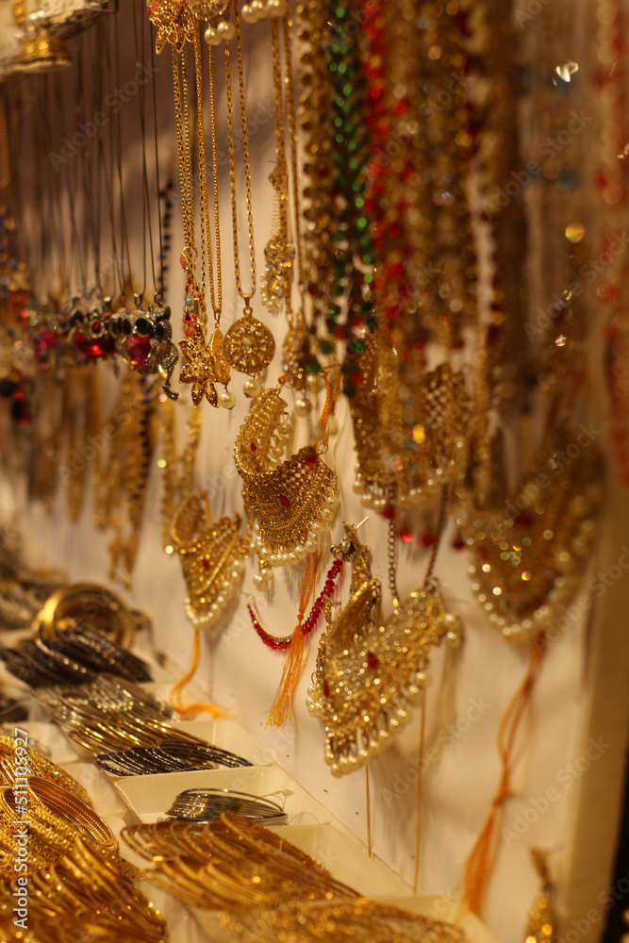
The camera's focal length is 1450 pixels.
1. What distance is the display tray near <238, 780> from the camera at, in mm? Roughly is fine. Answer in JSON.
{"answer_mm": 977}
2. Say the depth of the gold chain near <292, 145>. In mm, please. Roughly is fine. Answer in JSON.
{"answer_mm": 850}
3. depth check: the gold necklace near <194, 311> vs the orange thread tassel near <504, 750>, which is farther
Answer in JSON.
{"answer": "gold necklace"}
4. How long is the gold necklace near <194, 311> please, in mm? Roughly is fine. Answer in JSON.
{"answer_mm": 267}
